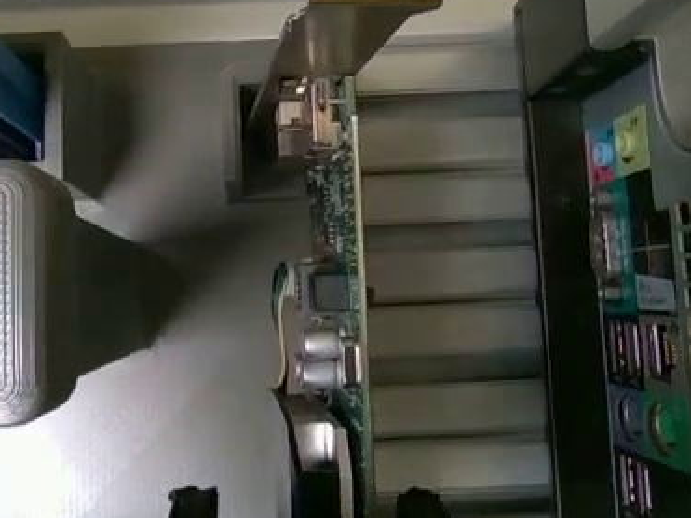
(1) how far apart point (600, 364) and the gpu at (338, 267)
Solution: 9.9 cm
(2) Can you see whether the gpu at (338, 267) or point (60, 149) is farther from the camera?
Solution: point (60, 149)
(3) How far away does point (105, 179) sit from the point where this was shot?
Solution: 21.2 cm
(4) How far is point (60, 149) from point (105, 179)?
Solution: 4.0 cm
(5) Measure the straight-line distance from point (591, 395) to point (159, 237).
Solution: 12.9 cm
(6) Is the gap between the camera and point (524, 32) smaller than 52 cm? (Y/N)
Solution: Y
(7) the depth at point (159, 237)?
Solution: 21.3 cm
